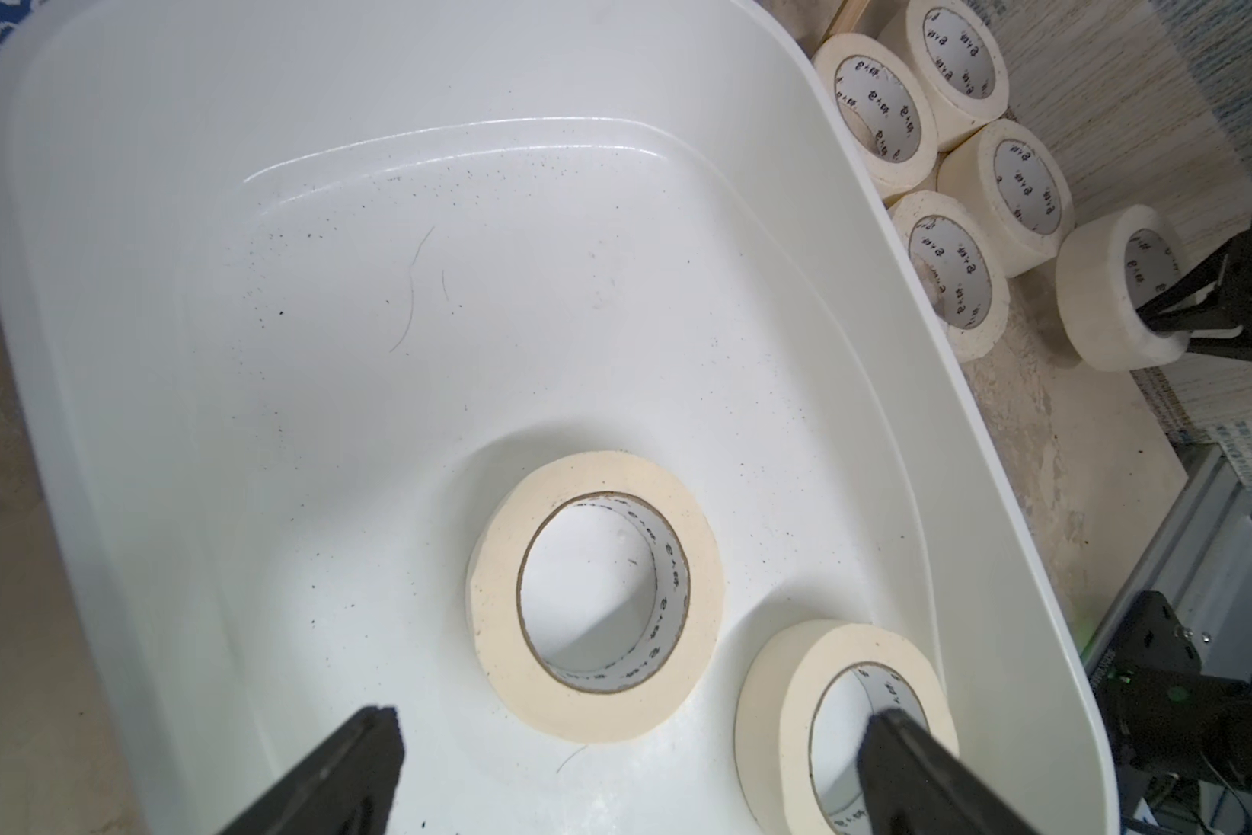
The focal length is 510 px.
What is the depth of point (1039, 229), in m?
0.41
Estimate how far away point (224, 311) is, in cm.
21.5
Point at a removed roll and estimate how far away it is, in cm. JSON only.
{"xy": [956, 264], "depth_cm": 38.5}
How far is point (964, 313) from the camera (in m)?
0.39
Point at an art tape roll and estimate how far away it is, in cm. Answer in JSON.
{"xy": [611, 702], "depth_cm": 20.9}
